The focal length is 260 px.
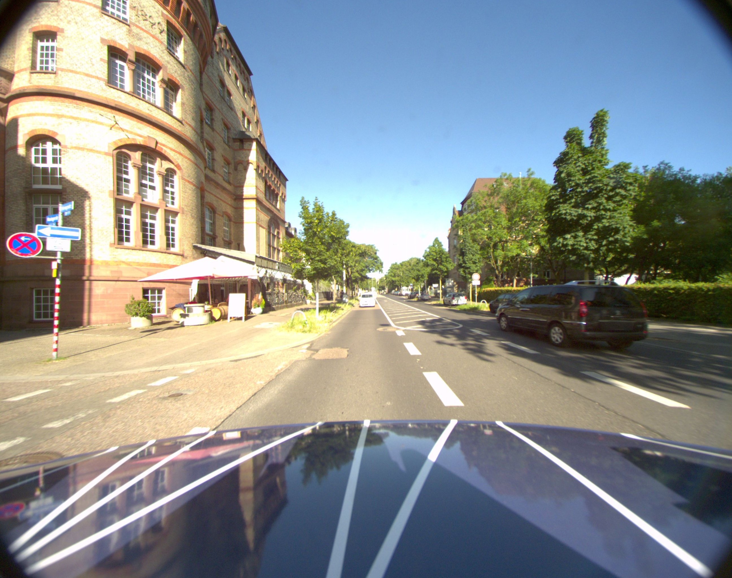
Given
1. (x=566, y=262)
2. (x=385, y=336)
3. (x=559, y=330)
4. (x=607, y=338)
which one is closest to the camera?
(x=607, y=338)

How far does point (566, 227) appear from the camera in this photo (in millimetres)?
11214

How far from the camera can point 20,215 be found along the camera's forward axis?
11.7 metres

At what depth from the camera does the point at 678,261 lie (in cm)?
2863

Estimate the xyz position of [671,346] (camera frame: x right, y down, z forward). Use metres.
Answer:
(6.33, 1.15, 5.36)

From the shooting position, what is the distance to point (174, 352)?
25.2 ft

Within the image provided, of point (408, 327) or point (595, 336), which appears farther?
point (408, 327)

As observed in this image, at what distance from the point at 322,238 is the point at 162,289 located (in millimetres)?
9222

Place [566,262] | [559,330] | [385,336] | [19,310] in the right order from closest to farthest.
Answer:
[559,330], [385,336], [566,262], [19,310]

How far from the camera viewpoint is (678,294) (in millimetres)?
11113

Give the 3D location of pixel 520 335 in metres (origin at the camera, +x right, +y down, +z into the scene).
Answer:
(5.23, 1.48, 8.78)

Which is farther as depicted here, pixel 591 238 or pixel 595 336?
pixel 591 238

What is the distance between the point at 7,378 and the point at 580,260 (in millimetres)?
17466

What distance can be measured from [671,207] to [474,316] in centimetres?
2365

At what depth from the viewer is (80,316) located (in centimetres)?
1188

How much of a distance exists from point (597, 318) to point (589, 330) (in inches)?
14.5

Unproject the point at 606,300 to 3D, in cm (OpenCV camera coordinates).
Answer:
(535, 20, 575)

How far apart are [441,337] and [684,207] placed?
103ft

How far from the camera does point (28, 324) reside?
1152 centimetres

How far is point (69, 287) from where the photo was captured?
11.8 meters

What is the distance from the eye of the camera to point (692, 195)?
2232 centimetres

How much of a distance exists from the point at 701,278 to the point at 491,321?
165ft
